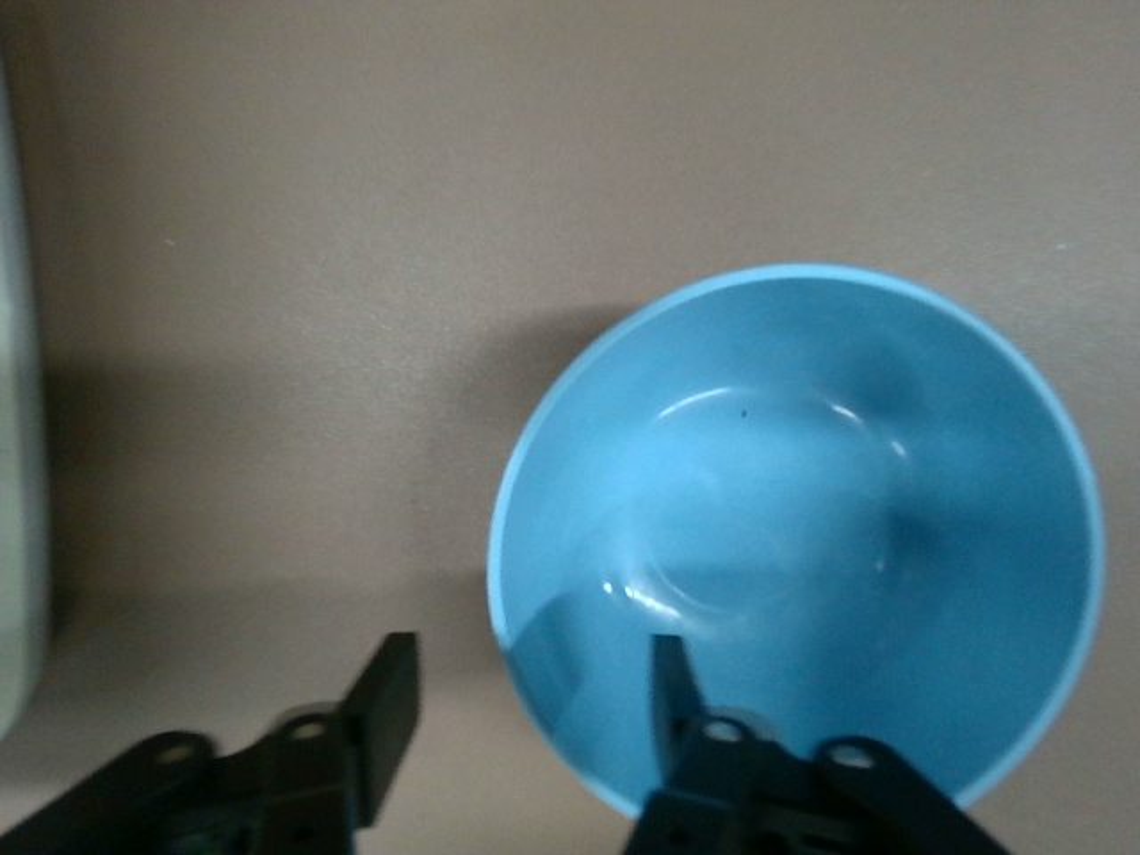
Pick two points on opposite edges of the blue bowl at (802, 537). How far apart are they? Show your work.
True span ≈ 13.7 cm
Edges: (489, 546), (1102, 529)
Apparent span = √((1102 - 489)² + (546 - 529)²) = 613 px
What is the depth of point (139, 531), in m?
0.204
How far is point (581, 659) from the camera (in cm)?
17.9
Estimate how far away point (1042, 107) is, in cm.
19.5
